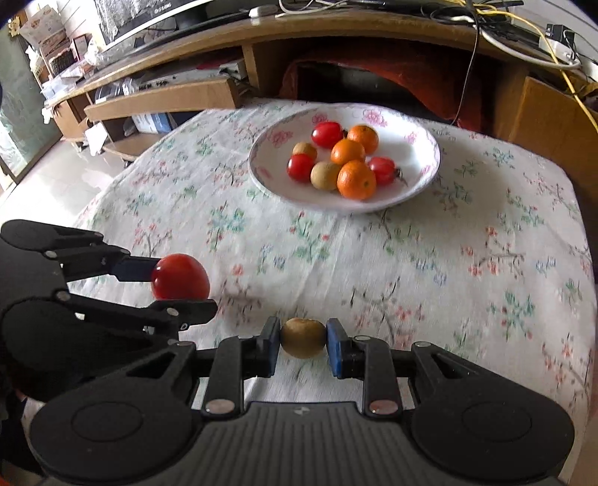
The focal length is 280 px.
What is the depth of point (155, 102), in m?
0.458
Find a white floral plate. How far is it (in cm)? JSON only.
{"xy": [414, 150], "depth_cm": 25.0}
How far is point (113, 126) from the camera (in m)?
0.735
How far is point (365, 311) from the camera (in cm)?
18.4
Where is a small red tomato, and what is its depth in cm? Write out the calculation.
Pixel: (299, 166)
Edges: (296, 181), (303, 153)
Apparent size = sqrt((303 - 296)**2 + (181 - 153)**2) = 29 px
Real size ~ 2.6 cm
Distance = focal length * real size / apparent size = 280 * 2.6 / 29 = 25.1 cm
